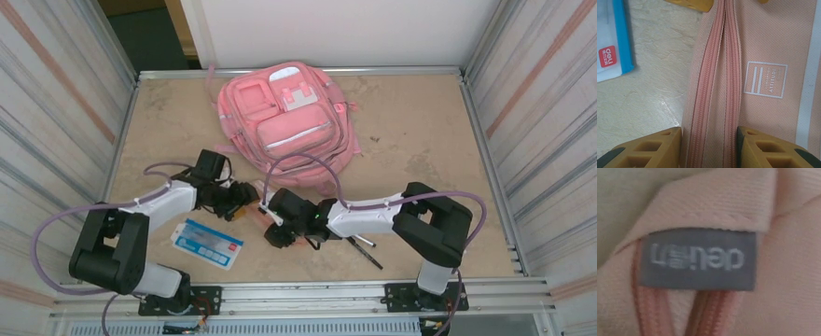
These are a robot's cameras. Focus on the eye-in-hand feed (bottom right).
[request] Tell me: the grey label near x=698, y=259 or the peach pencil pouch near x=786, y=320, which is nearer the camera?
[reply] grey label
[request] I'm wondering how far the peach pencil pouch near x=786, y=320 is from the grey label near x=698, y=259. In centimeters, please. Just the number.
[reply] 5.1
[request] Please, the length of the grey label near x=698, y=259? In centimeters, please. Just the number.
[reply] 2.5
[request] Hey, how wide's the grey label near x=698, y=259? In centimeters, please. Just the number.
[reply] 1.3
